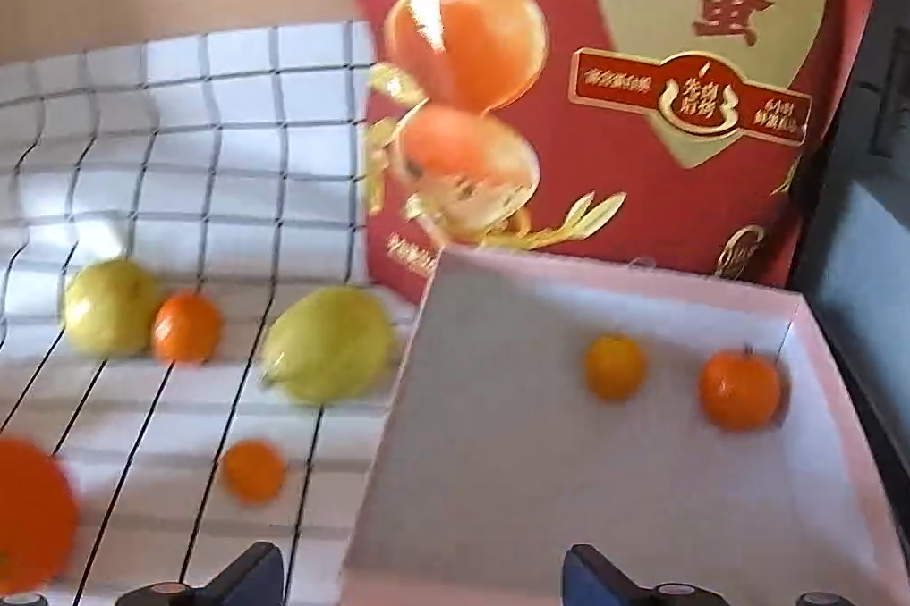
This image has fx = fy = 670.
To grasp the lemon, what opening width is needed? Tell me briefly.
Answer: Just about 7.0 centimeters.
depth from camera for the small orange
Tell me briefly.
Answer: It's roughly 28.4 centimeters from the lens.
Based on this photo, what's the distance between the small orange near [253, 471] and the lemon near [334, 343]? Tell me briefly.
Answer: Close to 7.1 centimeters.
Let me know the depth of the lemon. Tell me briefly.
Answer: It's roughly 31.0 centimeters from the lens.
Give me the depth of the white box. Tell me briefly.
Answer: The depth is 29.6 centimeters.
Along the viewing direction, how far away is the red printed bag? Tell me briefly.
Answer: Estimated at 25.5 centimeters.
